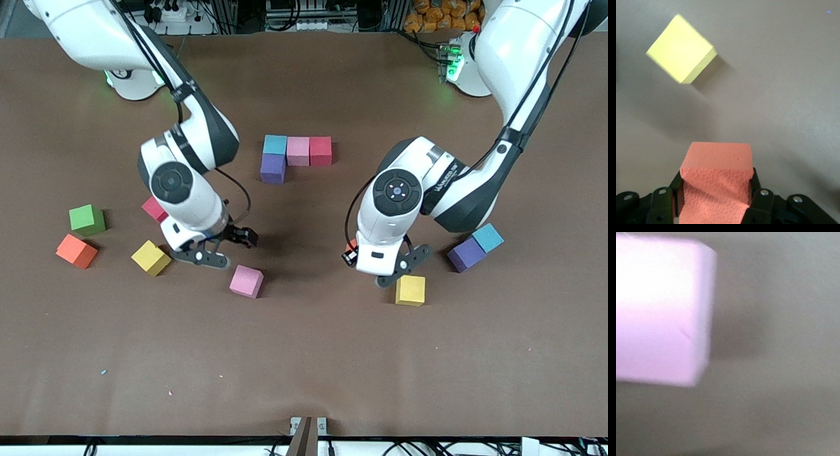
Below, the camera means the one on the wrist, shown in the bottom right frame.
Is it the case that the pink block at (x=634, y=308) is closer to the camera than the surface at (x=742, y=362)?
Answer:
yep
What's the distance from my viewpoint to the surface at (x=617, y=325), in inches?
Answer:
About 7.5in from the camera.
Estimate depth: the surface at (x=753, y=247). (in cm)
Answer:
It's about 23.7cm away.
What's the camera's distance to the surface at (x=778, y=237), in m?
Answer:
Estimated at 0.235m.
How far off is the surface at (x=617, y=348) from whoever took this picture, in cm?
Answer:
19.4cm or so.
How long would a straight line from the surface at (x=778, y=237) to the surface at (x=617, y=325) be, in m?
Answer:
Straight line: 0.101m.
